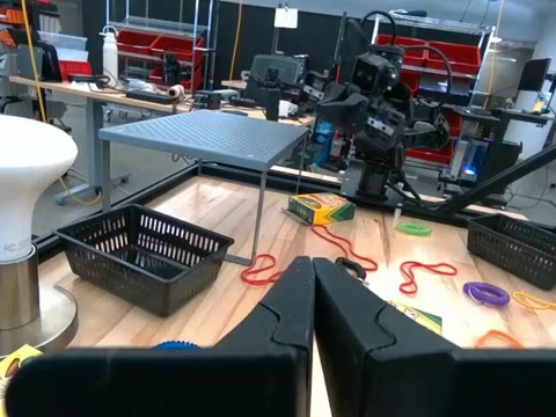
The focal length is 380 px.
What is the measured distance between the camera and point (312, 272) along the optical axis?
9.3 cm

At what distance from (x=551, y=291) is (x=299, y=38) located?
3.76 metres

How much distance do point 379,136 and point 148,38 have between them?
13.497ft

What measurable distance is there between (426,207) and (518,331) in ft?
1.13

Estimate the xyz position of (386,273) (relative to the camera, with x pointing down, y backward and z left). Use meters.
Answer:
(0.089, -0.506, -0.146)

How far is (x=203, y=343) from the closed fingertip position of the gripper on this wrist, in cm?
26.0

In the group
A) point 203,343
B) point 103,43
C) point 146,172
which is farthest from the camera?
point 146,172

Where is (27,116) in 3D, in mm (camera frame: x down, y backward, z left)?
(-601, -2435, 1636)

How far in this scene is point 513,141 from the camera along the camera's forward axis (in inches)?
133.19

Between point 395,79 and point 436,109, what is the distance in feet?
0.85

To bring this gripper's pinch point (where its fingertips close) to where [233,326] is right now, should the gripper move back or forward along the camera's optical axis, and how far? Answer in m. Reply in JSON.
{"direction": "forward", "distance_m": 0.254}

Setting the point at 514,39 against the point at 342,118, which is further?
the point at 514,39

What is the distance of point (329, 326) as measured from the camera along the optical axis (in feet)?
0.27

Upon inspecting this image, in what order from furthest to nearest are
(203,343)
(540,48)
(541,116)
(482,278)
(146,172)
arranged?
(540,48)
(541,116)
(146,172)
(482,278)
(203,343)

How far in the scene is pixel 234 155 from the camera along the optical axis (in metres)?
0.43

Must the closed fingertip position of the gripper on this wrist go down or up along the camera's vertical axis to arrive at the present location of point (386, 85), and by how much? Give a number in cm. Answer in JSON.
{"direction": "up", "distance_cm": 21.2}

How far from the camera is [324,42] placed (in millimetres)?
3753

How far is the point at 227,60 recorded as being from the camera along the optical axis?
3.98 metres

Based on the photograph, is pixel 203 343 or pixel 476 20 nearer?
pixel 203 343

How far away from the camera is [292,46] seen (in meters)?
3.83

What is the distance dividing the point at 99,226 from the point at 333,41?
378.1cm

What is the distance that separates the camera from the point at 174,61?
277.7 cm

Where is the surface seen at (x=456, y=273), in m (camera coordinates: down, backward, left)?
(0.093, -0.532, -0.255)

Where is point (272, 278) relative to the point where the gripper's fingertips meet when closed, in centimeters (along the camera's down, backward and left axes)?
(6.4, -34.3, 1.7)

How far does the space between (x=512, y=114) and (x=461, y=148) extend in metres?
0.51

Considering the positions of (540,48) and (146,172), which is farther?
(540,48)

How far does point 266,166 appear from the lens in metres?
0.43
